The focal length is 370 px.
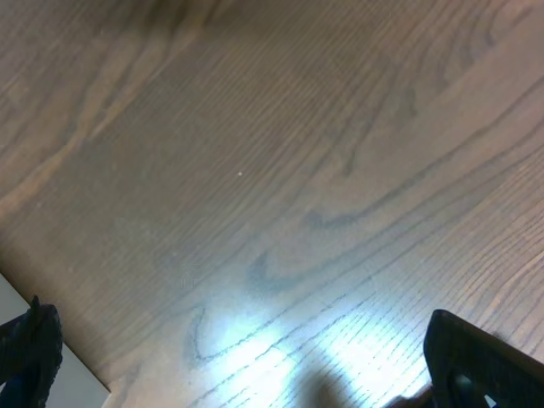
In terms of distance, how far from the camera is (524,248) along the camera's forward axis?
34.9cm

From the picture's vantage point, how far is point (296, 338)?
0.346 metres

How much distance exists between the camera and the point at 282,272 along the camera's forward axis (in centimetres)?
33.9

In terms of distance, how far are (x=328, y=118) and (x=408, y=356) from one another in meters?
0.233

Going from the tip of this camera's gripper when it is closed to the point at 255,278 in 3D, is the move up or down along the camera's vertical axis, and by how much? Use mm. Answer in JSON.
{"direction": "down", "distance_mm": 34}

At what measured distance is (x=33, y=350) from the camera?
0.079 m

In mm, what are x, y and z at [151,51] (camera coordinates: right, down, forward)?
(-106, -134, 314)

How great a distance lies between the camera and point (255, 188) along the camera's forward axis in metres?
0.331

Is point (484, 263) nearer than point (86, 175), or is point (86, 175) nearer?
point (86, 175)

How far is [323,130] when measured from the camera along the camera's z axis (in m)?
0.329

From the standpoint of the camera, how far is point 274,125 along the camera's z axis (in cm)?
32.6

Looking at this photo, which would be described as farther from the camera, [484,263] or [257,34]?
[484,263]

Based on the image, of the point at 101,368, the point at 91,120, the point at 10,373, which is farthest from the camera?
the point at 101,368

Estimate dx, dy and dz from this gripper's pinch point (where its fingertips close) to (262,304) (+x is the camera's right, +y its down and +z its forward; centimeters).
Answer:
(-0.2, 5.8, 24.7)

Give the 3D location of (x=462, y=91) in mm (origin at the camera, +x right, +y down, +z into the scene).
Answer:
(165, -98, 332)

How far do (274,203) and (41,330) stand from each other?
0.258 m

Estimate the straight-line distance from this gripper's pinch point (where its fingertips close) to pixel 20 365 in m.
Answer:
0.050

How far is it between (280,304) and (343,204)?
4.26 inches

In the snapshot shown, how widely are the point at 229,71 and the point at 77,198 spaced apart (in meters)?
0.179

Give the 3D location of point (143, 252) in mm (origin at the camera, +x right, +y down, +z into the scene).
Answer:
(-119, 44, 331)

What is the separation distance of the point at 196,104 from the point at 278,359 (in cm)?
24.7

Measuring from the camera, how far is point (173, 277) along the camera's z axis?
1.097 feet

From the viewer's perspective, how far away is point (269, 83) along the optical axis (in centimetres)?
32.2

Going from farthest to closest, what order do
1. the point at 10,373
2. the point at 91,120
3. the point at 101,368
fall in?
the point at 101,368 → the point at 91,120 → the point at 10,373

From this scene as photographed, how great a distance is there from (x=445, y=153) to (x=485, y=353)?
292 millimetres

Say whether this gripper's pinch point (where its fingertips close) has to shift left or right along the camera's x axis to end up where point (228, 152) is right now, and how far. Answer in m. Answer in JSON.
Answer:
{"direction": "left", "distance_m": 0.031}
